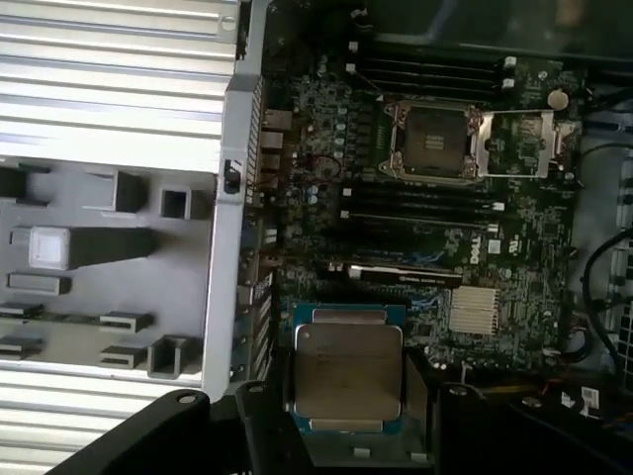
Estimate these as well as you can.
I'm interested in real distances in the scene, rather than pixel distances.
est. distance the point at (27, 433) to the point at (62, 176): 27.6 centimeters
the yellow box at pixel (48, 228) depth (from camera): not in view
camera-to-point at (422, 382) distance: 13.1 centimeters
